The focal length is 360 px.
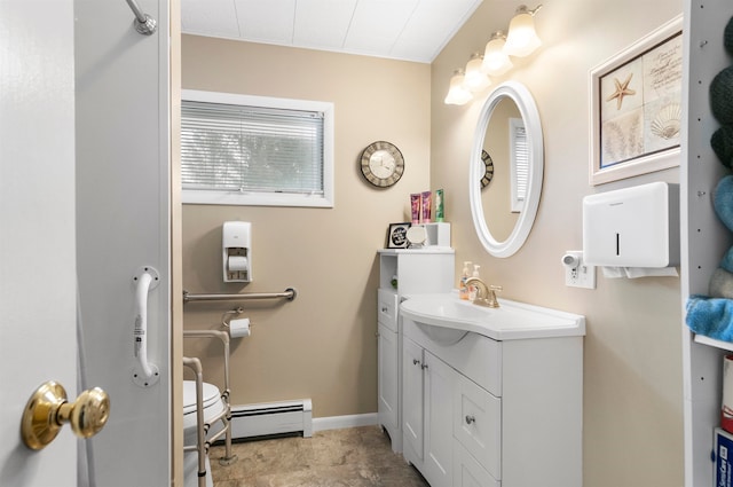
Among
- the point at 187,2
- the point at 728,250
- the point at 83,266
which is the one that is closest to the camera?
the point at 728,250

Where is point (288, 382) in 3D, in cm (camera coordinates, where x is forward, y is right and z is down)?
(244, -53, 93)

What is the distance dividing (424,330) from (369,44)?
75.5 inches

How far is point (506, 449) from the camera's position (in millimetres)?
1208

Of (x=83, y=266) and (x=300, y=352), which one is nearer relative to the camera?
(x=83, y=266)

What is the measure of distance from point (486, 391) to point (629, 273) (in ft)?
1.97

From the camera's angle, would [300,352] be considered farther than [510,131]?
Yes

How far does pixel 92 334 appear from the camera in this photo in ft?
3.08

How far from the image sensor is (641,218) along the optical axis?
1004 millimetres

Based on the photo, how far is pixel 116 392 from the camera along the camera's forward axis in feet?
3.11

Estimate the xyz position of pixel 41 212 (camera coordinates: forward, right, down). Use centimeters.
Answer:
(39, -35, -3)

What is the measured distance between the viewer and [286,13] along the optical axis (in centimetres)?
212

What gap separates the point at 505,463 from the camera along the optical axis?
1.21 m

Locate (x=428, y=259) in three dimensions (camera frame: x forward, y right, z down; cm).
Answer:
(227, 39, 10)

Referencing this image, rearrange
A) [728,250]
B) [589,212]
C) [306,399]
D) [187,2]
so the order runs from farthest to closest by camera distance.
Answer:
[306,399], [187,2], [589,212], [728,250]

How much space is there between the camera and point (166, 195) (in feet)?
3.22

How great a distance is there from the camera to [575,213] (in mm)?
1348

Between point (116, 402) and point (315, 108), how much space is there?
206 centimetres

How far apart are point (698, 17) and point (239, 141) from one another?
7.50ft

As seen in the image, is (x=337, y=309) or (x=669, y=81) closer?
(x=669, y=81)

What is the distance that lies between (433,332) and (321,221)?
124 cm

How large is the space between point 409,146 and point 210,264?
1597 millimetres

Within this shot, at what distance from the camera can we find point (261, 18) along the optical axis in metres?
2.17
